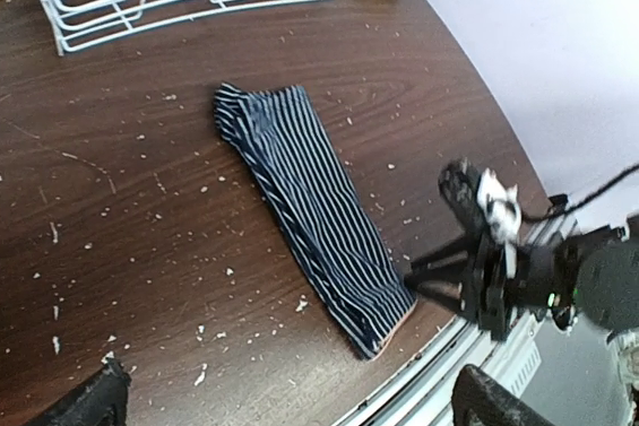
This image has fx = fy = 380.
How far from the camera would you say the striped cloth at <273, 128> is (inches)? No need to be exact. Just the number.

14

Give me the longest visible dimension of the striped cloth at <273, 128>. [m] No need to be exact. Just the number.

0.26

